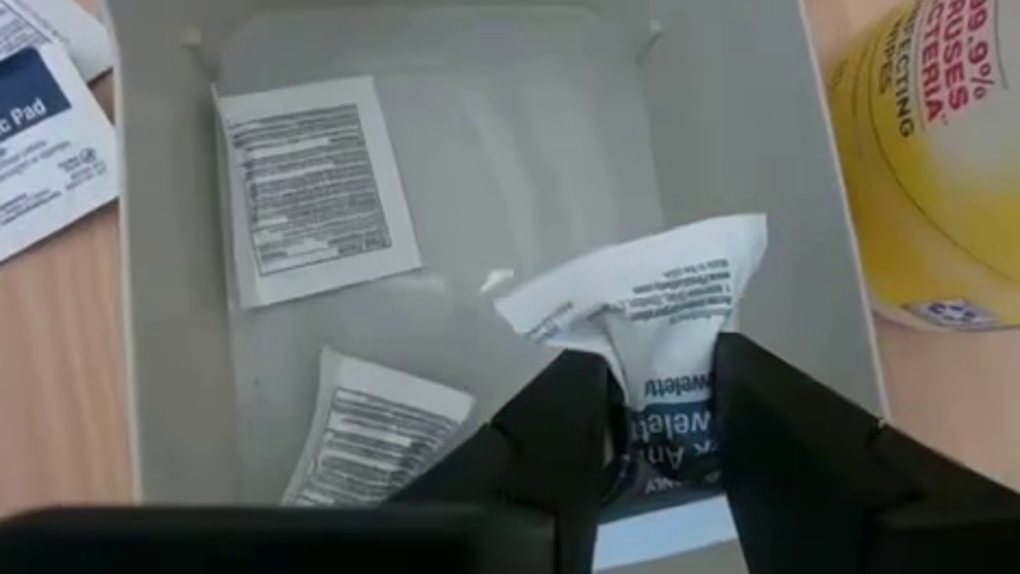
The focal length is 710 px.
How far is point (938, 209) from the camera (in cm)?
16.8
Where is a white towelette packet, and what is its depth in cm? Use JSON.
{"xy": [633, 303], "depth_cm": 10.8}
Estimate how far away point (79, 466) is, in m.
0.172
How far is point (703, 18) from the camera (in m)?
0.181
